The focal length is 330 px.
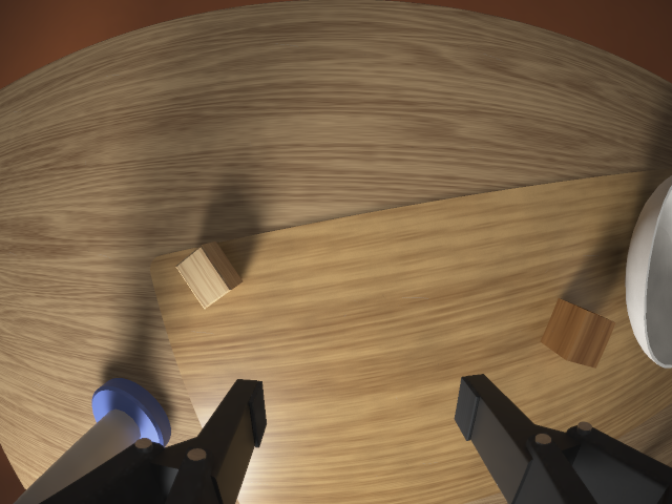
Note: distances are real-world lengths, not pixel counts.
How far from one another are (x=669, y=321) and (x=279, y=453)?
0.43 metres

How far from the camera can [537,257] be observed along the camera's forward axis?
233 mm

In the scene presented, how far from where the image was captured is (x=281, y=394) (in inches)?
9.92

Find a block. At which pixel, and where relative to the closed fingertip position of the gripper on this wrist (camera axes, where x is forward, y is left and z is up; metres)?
(208, 273), offset (0.103, 0.097, 0.040)

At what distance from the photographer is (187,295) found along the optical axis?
9.59 inches

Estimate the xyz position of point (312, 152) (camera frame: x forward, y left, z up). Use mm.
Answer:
(229, 17, 72)

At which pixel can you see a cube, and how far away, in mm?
(578, 334), 197 mm

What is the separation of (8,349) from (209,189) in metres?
0.38

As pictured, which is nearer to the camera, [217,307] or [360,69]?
[360,69]

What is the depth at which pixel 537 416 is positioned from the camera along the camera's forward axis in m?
0.25

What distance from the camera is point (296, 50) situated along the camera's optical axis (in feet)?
0.72

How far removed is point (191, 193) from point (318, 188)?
3.94 inches

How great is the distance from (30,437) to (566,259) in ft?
2.38

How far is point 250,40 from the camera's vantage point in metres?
0.22

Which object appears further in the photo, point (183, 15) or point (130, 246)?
point (183, 15)

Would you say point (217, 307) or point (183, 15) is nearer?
point (217, 307)

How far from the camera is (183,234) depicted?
0.24 meters

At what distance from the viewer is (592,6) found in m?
0.86

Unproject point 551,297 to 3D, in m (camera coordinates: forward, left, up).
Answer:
(0.236, -0.185, -0.039)
